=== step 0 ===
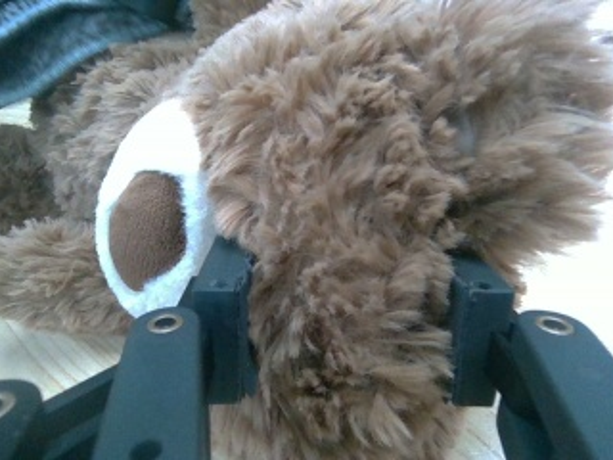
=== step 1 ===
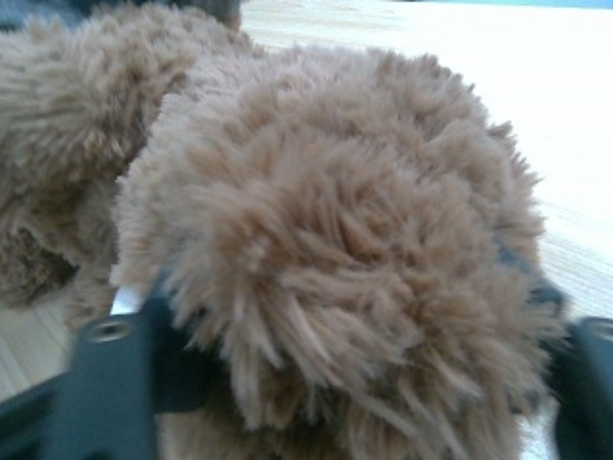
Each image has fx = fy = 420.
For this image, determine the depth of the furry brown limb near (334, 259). 0.067 meters
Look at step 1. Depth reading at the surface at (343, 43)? 0.428 meters
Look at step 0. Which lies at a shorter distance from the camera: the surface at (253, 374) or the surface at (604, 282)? The surface at (253, 374)
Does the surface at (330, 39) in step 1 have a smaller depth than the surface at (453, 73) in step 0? No
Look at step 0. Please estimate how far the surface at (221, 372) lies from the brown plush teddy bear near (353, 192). 0.042 meters
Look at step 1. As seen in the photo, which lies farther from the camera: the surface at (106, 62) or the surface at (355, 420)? The surface at (106, 62)
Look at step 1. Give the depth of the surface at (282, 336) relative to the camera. 0.063 meters
